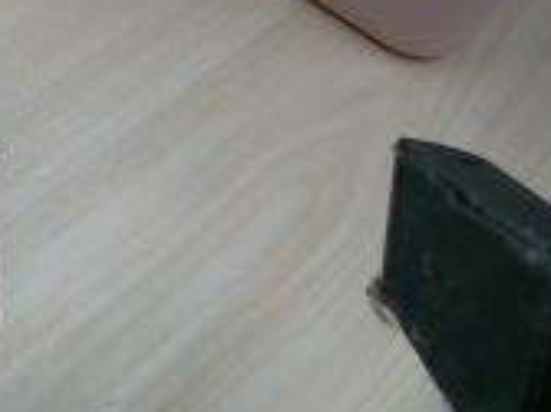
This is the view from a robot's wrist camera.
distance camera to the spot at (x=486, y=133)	9.6 in
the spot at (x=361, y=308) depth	7.7 in
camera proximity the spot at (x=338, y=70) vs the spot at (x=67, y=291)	the spot at (x=67, y=291)
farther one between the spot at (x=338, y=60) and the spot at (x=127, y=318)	the spot at (x=338, y=60)
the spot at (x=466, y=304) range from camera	3.6 in
